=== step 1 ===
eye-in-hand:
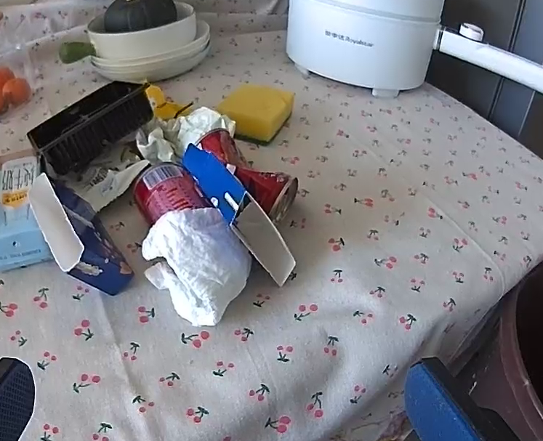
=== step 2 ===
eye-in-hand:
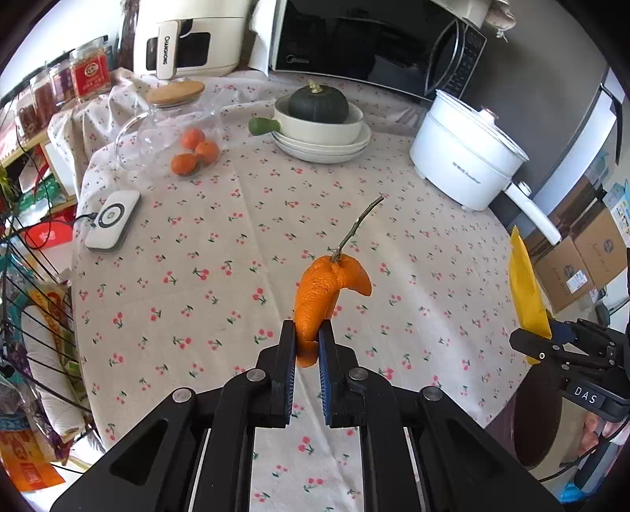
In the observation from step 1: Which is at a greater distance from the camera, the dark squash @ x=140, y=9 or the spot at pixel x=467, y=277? the dark squash @ x=140, y=9
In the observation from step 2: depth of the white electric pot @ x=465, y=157 about 33.4 centimetres
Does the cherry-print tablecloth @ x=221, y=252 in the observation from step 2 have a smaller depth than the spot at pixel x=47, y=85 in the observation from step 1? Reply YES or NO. YES
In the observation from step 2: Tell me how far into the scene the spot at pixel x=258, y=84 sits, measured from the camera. about 34.9 centimetres
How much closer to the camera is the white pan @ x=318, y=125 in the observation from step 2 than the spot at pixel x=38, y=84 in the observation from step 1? 23.8 centimetres
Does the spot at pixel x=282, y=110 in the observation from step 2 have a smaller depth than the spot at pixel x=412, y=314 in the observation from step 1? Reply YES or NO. NO
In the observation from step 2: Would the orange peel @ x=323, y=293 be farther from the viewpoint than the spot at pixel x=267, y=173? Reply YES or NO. NO
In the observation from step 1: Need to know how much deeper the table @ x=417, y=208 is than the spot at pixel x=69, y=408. about 16.2 centimetres
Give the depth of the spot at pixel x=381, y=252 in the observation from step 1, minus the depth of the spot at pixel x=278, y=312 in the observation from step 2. 11.2 centimetres
